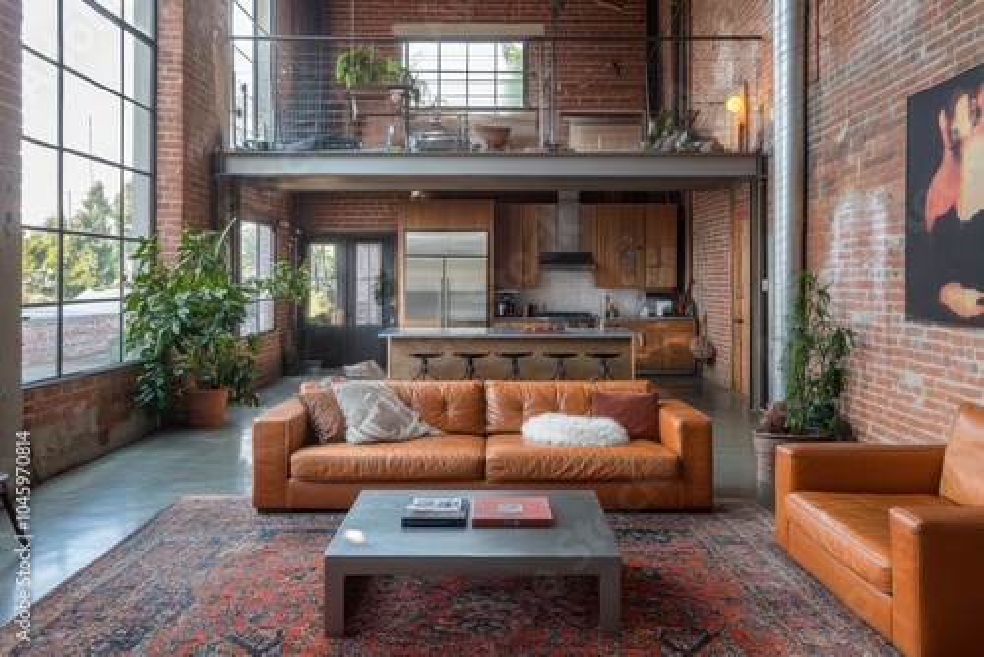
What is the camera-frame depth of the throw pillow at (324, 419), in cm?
505.1
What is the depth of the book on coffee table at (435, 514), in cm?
348.4
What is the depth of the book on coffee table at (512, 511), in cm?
352.0
